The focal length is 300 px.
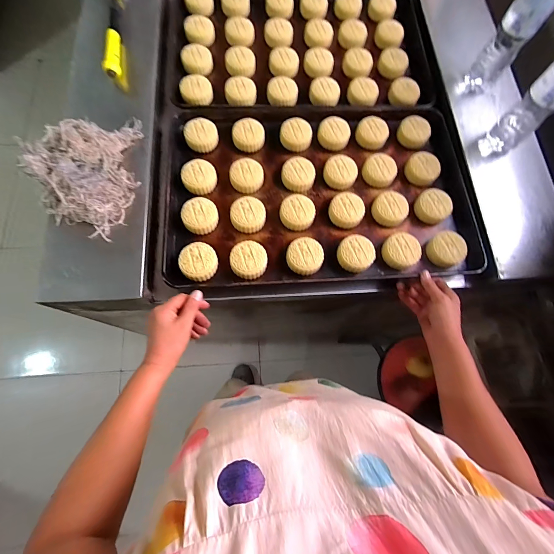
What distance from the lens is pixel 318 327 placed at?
1.414 metres

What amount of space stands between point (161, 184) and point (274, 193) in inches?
9.48

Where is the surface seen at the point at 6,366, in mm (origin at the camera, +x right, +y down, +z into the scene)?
(-1215, 403, 1369)

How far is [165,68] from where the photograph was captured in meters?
0.717

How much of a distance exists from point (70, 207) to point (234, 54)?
48.9cm

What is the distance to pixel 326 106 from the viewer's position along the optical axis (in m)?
0.693

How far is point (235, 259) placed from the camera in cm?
54.6

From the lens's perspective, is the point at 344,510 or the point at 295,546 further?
the point at 344,510

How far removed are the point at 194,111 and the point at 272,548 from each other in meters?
0.719

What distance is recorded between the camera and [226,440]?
0.886 ft

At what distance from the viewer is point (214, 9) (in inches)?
29.96

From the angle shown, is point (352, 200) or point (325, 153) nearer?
point (352, 200)

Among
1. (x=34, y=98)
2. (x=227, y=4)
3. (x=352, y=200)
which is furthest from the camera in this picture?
(x=34, y=98)

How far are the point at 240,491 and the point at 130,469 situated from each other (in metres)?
0.216

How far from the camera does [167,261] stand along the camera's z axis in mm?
545

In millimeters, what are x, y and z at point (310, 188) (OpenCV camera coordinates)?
(68, -182, 629)

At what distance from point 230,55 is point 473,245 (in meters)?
0.660

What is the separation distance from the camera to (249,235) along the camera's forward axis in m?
0.598

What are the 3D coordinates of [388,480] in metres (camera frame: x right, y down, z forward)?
(0.088, 0.159, 0.239)

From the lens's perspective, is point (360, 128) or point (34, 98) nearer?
point (360, 128)

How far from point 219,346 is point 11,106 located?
6.300 ft

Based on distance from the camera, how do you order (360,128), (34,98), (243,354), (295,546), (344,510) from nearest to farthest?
(295,546)
(344,510)
(360,128)
(243,354)
(34,98)

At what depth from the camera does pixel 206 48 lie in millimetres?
696
